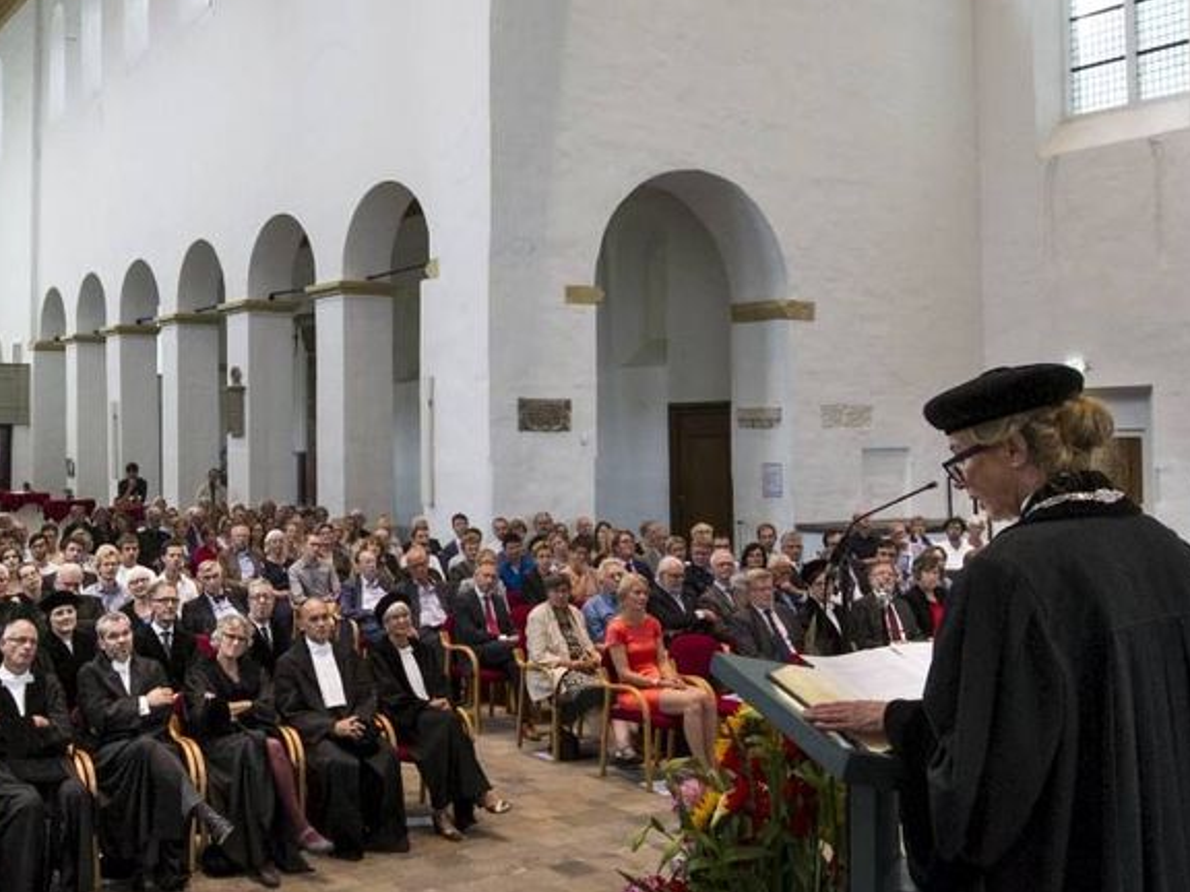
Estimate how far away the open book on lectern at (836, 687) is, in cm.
257.6
